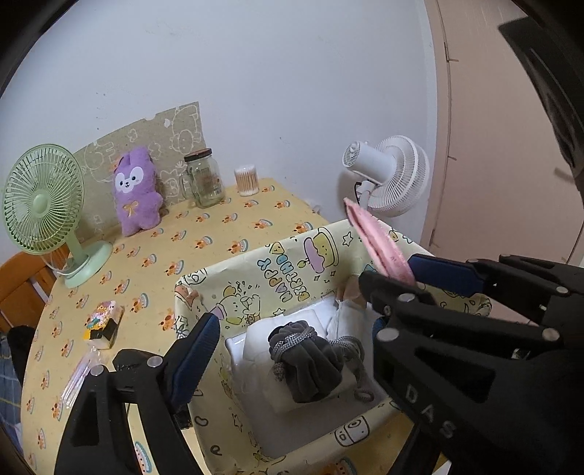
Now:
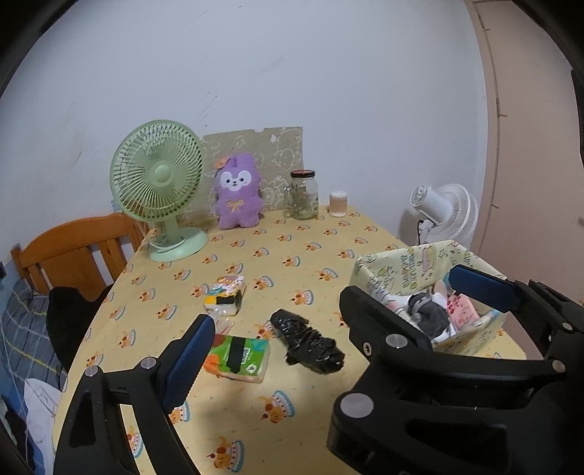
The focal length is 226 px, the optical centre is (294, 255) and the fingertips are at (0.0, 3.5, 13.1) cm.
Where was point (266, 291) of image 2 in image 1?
[140, 314]
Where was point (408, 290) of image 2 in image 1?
[295, 304]
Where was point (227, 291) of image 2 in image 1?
[100, 322]
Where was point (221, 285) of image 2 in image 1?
[96, 315]
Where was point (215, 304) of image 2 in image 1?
[90, 339]
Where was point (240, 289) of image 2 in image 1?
[112, 317]
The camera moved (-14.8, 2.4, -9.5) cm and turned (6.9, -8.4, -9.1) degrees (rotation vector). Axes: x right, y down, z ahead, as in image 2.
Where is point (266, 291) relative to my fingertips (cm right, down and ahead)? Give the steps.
In image 1: (140, 314)
Lens distortion: too large to triangulate
Depth by eye ≈ 37.7 cm
Right of the camera = (x - centre x) · depth / focal length = (266 - 294) · 37.7 / 226 = -4.7 cm
Down from the camera = (y - centre y) · depth / focal length = (291 - 255) · 37.7 / 226 = 6.0 cm
Offset = (right, down, depth) - fingertips = (-4.7, 6.0, 37.7) - (0.0, 3.5, 13.1) = (-4.7, 2.5, 24.6) cm
Is that point where the fingertips would close? no
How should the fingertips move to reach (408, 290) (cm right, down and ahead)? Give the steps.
In image 1: (295, 304)
Lens distortion: too large to triangulate
Depth by eye ≈ 30.7 cm
Right of the camera ≈ 17.2 cm
Down from the camera ≈ 5.2 cm
Offset = (right, down, depth) - fingertips = (17.2, 5.2, 30.7) - (0.0, 3.5, 13.1) = (17.2, 1.7, 17.6) cm
Is that point where the fingertips would close? no
